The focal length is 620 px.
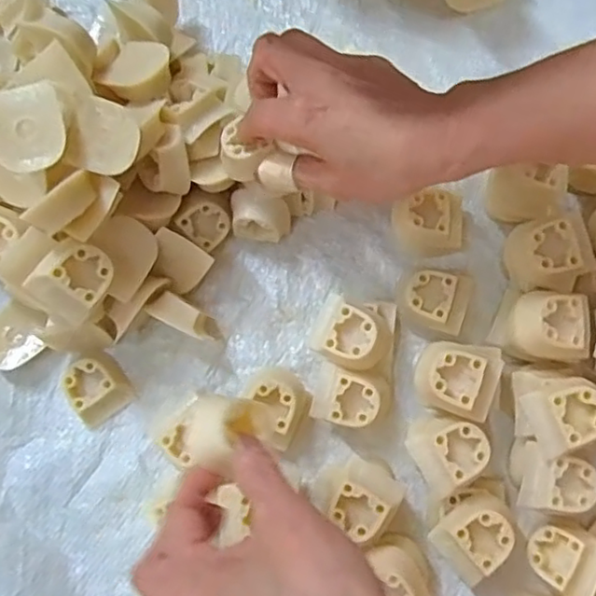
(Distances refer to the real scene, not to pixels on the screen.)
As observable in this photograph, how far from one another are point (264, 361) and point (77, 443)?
133mm

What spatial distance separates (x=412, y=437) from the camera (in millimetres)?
368

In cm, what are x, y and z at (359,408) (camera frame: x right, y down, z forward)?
(3.8, 6.8, 38.4)

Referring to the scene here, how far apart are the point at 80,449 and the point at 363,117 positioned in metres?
0.281

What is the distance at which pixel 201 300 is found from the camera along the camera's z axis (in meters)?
0.428

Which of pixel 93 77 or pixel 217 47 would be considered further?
pixel 217 47

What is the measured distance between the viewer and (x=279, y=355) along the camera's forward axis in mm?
418

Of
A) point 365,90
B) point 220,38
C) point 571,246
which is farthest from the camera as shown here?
point 220,38

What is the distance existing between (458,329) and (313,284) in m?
0.101

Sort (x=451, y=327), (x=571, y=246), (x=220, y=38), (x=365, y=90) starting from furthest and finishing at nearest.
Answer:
(x=220, y=38) → (x=451, y=327) → (x=571, y=246) → (x=365, y=90)

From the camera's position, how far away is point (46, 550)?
0.403m

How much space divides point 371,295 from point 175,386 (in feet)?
0.474

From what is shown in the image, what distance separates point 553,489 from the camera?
35.0 centimetres

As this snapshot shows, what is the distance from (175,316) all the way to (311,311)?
9.1cm

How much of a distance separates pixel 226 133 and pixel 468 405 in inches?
8.39

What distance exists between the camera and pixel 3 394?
42.2 cm

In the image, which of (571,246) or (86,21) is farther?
(86,21)

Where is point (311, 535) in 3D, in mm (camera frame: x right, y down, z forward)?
(5, 94, 248)

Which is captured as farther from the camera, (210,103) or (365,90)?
(210,103)

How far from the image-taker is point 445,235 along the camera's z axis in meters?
0.398

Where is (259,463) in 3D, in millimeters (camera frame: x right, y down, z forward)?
(-17, 73, 278)

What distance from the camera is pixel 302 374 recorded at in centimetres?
41.6

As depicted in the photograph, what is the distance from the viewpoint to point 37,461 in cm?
41.6
